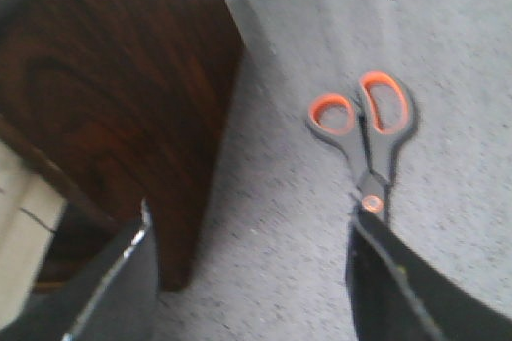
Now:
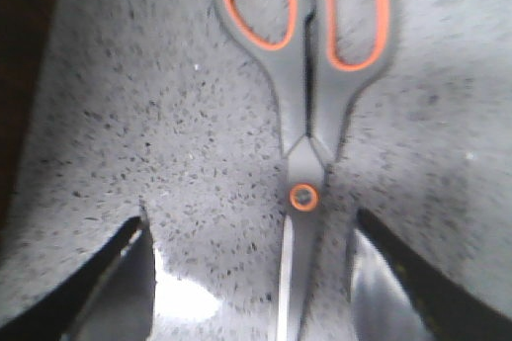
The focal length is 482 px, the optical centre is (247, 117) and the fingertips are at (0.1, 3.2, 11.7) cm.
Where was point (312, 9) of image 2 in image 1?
[362, 112]
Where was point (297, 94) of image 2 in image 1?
[359, 151]
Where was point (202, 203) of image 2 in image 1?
[309, 225]
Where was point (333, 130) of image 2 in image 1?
[386, 166]
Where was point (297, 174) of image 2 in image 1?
[365, 192]
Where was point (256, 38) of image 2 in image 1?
[331, 130]
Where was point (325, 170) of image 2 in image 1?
[385, 189]
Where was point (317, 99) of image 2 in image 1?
[373, 153]
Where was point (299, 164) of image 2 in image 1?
[366, 186]
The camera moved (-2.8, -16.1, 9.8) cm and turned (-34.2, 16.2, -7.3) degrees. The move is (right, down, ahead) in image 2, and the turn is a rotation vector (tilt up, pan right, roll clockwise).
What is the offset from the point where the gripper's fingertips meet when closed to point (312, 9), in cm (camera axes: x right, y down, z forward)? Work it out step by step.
In image 1: (362, 112)
Lens distortion: small
Corrected for the turn = (362, 112) rotated by (34.2, -16.2, 7.3) degrees = (249, -204)
Parallax in y = -204 - 9 = -213 px
Pixels from centre = -204 - 117 = -321 px
Depth = (focal length × move down - pixels from centre × move ahead) / parallax = (482 × (-16.1) - (-321) × 9.8) / (-213) = (-7760.2 - (-3145.8)) / (-213) = -4614.4 / (-213) = 21.7 cm
Right of the camera = (x - centre x) × depth / focal length = (312 - 247) × 21.7 / 482 = 2.9 cm
Down from the camera = (y - centre y) × depth / focal length = (9 - 117) × 21.7 / 482 = -4.9 cm
Offset = (right, down, depth) - fingertips = (2.9, -4.9, 21.7) - (0.1, 3.2, 11.7) = (2.8, -8.1, 10.0) cm
Between the fingers? no
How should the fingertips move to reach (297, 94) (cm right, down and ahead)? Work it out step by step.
In image 1: (359, 151)
Lens distortion: small
Corrected for the turn = (359, 151) rotated by (34.2, -16.2, 7.3) degrees = (237, -154)
Parallax in y = -154 - 94 = -248 px
Pixels from centre = -154 - 117 = -271 px
Depth = (focal length × move down - pixels from centre × move ahead) / parallax = (482 × (-16.1) - (-271) × 9.8) / (-248) = (-7760.2 - (-2655.8)) / (-248) = -5104.4 / (-248) = 20.6 cm
Right of the camera = (x - centre x) × depth / focal length = (297 - 247) × 20.6 / 482 = 2.1 cm
Down from the camera = (y - centre y) × depth / focal length = (94 - 117) × 20.6 / 482 = -1.0 cm
Offset = (right, down, depth) - fingertips = (2.1, -1.0, 20.6) - (0.1, 3.2, 11.7) = (2.0, -4.2, 8.9) cm
Between the fingers? no
